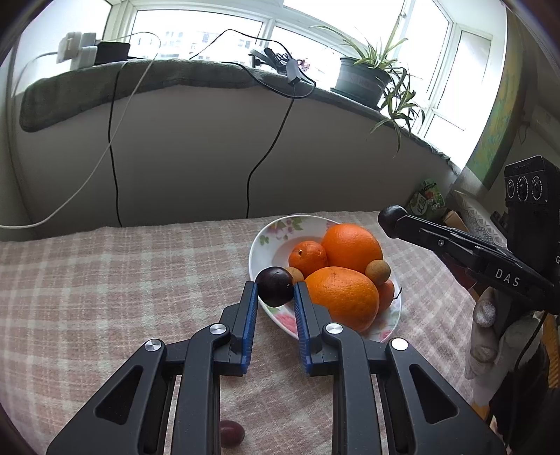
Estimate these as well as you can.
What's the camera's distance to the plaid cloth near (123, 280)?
171 mm.
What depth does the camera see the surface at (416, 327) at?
220 mm.
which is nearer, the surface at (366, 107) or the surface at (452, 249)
The surface at (452, 249).
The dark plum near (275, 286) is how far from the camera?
117 mm.
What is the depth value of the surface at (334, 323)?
80 mm.
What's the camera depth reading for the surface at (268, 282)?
118 mm.
